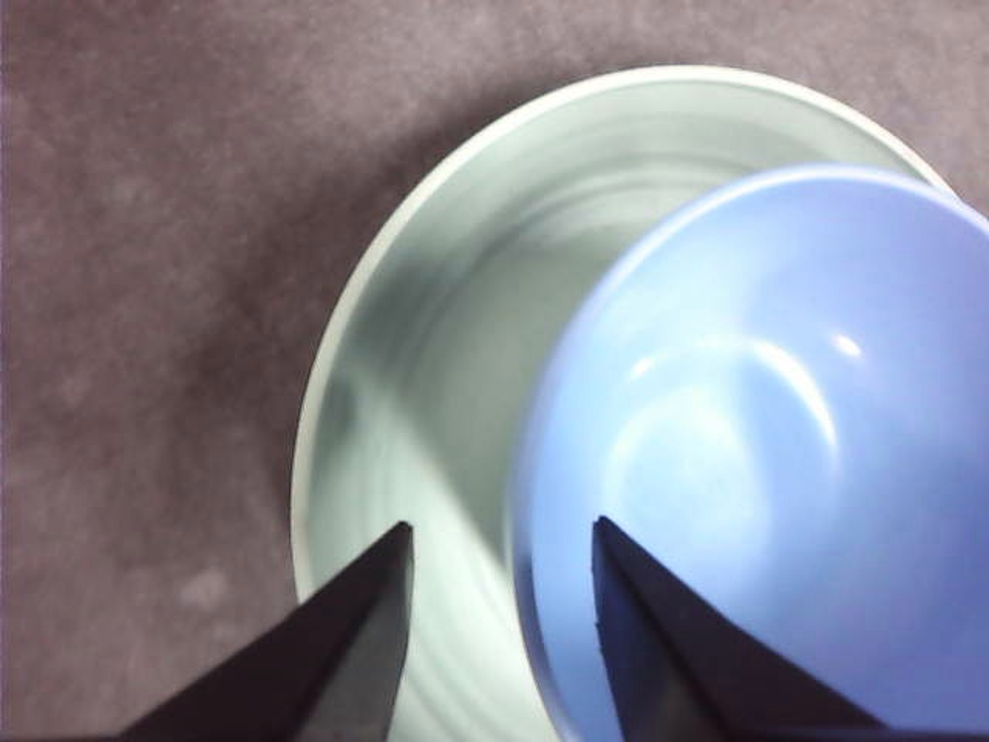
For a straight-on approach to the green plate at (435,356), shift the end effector 1.8 cm to the left and 1.6 cm up.
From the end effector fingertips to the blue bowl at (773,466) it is 9.0 cm.
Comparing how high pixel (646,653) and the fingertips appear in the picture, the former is lower.
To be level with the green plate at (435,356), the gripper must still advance 5.2 cm.
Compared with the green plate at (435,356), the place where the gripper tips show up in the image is lower.
